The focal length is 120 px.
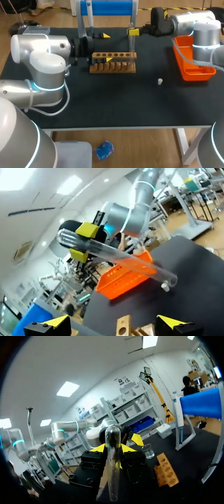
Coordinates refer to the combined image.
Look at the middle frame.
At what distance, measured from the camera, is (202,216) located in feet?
7.31

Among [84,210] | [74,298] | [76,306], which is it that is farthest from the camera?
[84,210]

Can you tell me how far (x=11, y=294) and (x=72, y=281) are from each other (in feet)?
9.48

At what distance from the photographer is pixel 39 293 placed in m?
4.02

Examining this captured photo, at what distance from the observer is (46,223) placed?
3.63 m

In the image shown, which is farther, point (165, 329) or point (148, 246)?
point (148, 246)

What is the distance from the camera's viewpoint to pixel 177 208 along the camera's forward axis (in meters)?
4.32

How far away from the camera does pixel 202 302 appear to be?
0.22 meters

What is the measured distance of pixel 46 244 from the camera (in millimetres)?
5319

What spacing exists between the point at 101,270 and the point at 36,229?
8.871ft

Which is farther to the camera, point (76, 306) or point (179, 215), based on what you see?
point (179, 215)

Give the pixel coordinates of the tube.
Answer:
(123, 260)

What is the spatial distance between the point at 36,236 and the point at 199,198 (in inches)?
233.94

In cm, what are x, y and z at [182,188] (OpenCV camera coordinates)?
(281.4, -278.8, 368.9)

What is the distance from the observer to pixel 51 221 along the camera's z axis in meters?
3.76

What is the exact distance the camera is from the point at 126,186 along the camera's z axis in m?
4.70

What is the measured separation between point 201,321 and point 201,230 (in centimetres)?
214.0

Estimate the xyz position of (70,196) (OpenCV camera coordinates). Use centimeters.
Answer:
(-129.3, -185.8, 333.3)
